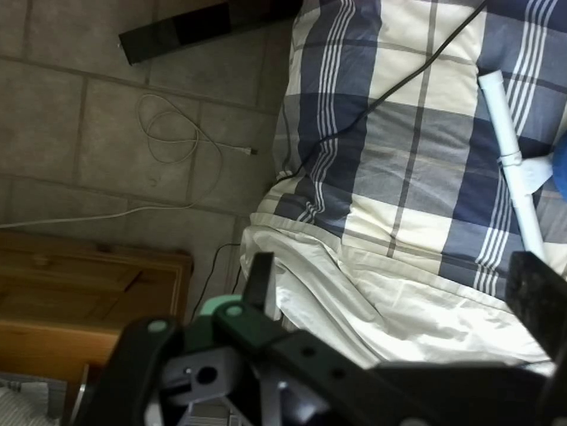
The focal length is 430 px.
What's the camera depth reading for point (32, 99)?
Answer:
122.3 centimeters.
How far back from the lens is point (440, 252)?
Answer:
64.6 centimeters.
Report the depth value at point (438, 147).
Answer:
62.6 centimeters.
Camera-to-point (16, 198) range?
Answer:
125.9 centimeters.
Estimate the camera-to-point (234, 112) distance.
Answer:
126.2 centimeters.
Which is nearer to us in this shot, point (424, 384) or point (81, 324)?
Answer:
Point (424, 384).
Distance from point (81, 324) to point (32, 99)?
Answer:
72.8 centimeters.
